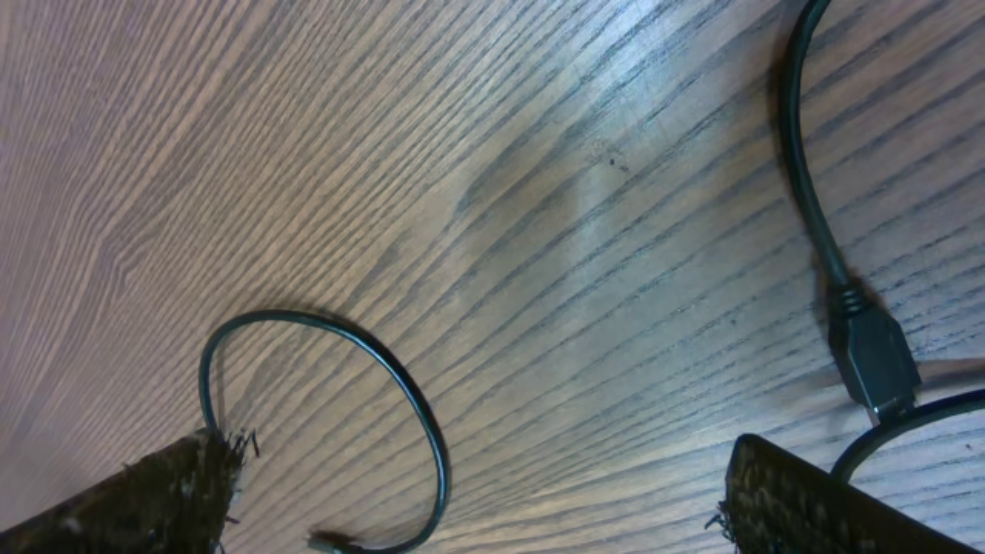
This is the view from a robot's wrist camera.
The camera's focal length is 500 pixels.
Prompt: How much approach distance remains between the fingertips and the black plug at (x=867, y=340)? Roughly is fine.
Response: Close to 0.04 m.

Prompt: Should the hand be moved left or right to match up with the black plug at (x=867, y=340)?
Response: I'm going with right.

